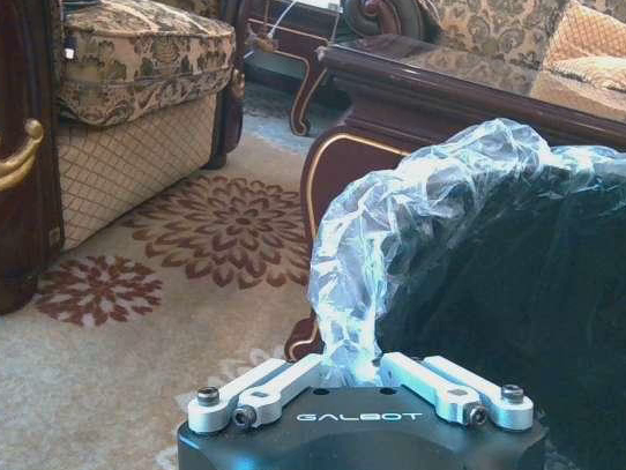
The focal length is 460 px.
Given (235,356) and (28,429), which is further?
(235,356)

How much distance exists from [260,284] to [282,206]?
1.326ft

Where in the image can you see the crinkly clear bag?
[411, 226]

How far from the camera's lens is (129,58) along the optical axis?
75.3 cm

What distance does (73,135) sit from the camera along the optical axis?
765 mm

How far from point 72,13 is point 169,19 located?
8.99 inches

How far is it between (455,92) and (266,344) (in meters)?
0.523

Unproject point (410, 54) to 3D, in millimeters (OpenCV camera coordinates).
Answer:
(143, -263, 666)

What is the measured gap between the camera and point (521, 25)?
200.6 cm

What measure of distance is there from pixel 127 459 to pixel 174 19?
2.588 ft

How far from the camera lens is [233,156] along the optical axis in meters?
1.576

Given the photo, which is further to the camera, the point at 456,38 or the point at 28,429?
the point at 456,38

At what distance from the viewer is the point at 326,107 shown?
2.402 m

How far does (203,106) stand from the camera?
3.954 feet

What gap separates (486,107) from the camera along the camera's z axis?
0.510 metres

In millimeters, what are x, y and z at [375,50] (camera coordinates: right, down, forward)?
(81, -238, 589)

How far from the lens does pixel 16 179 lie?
0.647 meters

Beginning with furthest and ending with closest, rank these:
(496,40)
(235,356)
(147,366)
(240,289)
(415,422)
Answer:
1. (496,40)
2. (240,289)
3. (235,356)
4. (147,366)
5. (415,422)
